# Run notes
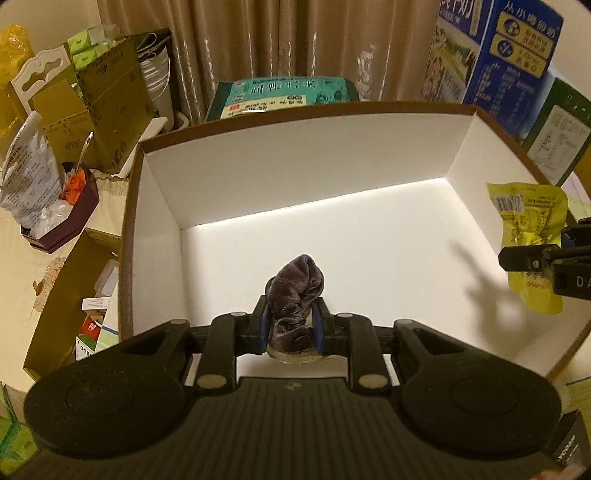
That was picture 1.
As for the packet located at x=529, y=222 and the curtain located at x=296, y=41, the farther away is the curtain.
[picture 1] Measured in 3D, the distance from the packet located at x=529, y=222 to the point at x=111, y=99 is 105.6 centimeters.
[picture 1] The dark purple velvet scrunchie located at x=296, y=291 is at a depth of 14.0 centimeters.
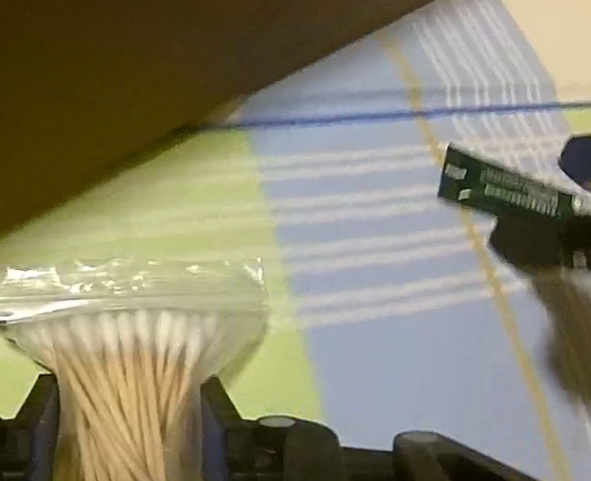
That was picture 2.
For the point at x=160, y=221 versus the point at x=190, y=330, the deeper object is the point at x=160, y=221.
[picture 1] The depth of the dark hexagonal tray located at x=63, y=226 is 55.6 centimeters.
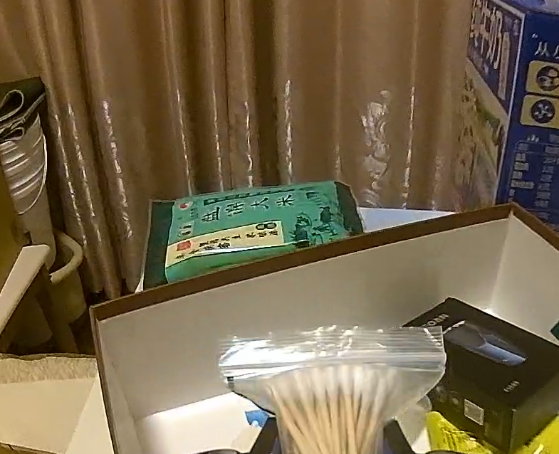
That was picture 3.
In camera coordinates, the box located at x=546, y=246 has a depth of 38.3 centimeters.
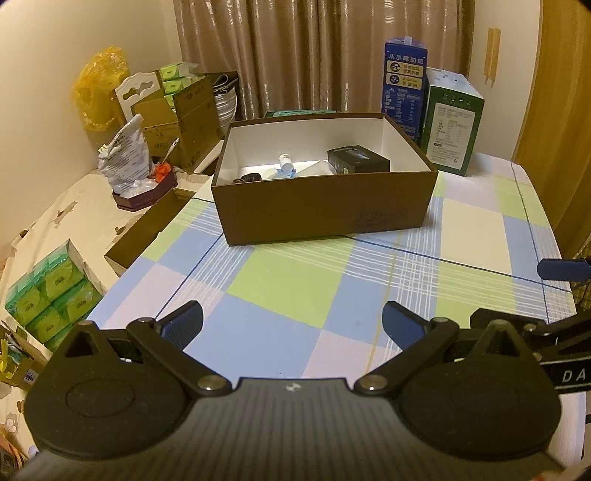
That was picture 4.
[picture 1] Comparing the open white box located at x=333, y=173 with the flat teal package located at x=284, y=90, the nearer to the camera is the open white box.
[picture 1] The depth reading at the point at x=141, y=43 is 81.3 centimeters.
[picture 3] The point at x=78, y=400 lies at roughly 74.4 centimeters from the camera.
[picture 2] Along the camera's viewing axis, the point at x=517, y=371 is 19.6 centimeters out.
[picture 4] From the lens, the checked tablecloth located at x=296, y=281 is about 39.3 centimeters away.
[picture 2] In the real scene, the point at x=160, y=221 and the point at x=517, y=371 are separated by 12.1 centimeters, point to point.
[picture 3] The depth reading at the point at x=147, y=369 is 36.1 centimeters.
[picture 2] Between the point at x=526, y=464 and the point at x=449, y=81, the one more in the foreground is the point at x=526, y=464.
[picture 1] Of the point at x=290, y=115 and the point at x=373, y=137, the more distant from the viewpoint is the point at x=373, y=137.
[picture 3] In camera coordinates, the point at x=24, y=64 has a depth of 141.6 centimeters.
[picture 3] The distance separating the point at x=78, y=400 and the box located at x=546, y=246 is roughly 68.1 centimeters.
